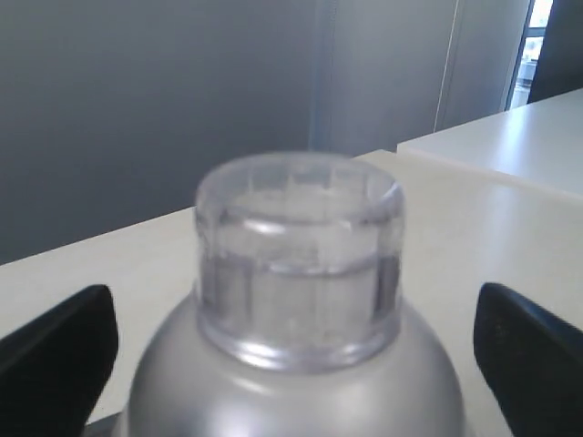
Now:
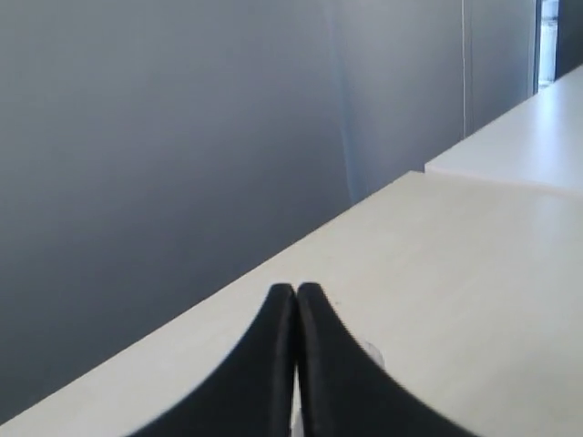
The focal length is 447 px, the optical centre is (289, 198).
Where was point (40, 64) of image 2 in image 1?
out of view
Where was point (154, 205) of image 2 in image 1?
[76, 112]
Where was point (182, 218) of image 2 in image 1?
[110, 139]
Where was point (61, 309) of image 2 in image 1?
out of view
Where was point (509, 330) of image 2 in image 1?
hidden
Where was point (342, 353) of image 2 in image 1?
on the gripper
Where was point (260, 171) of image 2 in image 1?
[216, 109]
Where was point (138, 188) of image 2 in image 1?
[58, 85]
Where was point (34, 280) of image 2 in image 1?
out of view
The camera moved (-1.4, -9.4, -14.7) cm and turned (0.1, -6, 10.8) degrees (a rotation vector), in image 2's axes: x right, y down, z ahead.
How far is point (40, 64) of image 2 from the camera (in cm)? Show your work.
Match in image 1: out of view, so can't triangulate
Depth ~ 74.4 cm
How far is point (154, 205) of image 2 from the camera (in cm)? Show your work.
Match in image 1: (76, 112)
Lens distortion: small
Without the rotation = (76, 112) rotated by (-0.1, 6, -10.8) degrees = (119, 152)
Shift in y = 152 - 205 = -53 px
Pixels from centre = 152 - 198 = -46 px
Depth = (focal length * move down - pixels from centre * move ahead) / shift = (447 * (-9.4) - (-46) * (-14.7)) / (-53) = (-4201.8 - 676.2) / (-53) = -4878 / (-53) = 92.0 cm
